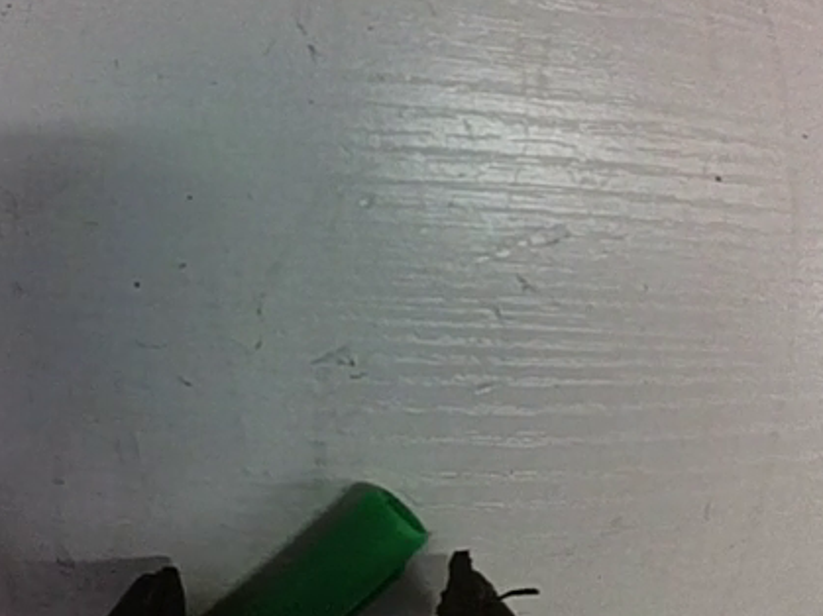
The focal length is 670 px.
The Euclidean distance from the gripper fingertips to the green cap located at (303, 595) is 0.4 cm.
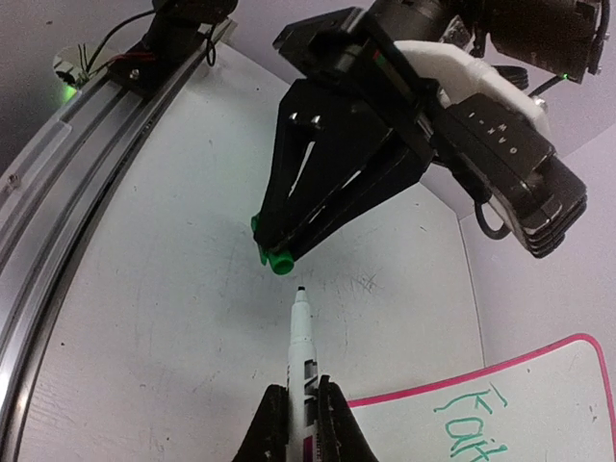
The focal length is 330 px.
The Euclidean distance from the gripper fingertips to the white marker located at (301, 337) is 2.1 cm.
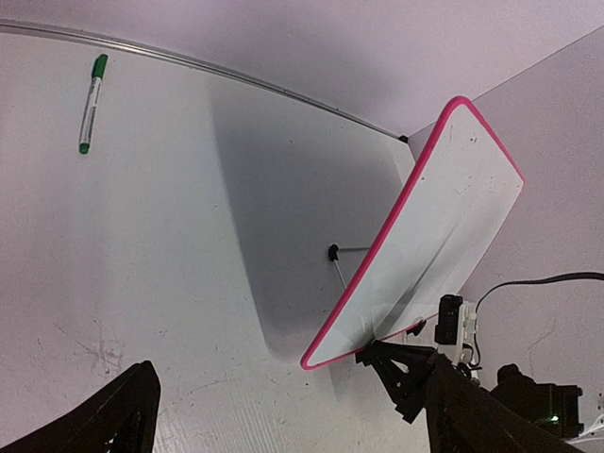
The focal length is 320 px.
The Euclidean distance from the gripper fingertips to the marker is 33.6 cm.
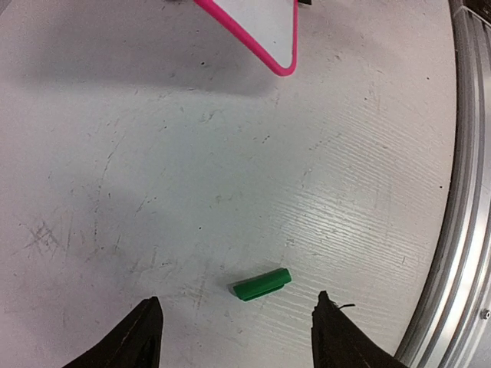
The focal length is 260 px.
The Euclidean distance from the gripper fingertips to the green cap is 9.0 cm.
